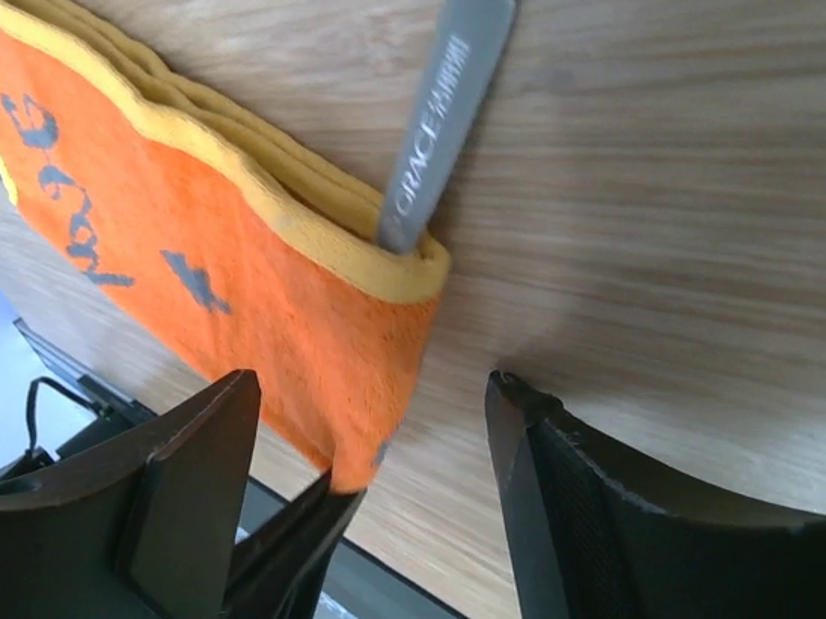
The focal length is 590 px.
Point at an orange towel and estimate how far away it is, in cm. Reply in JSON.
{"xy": [223, 234], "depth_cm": 17.2}
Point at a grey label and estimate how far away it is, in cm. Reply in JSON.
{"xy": [475, 23], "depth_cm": 9.4}
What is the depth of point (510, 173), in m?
0.109
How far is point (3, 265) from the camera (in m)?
0.549
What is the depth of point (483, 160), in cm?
11.1
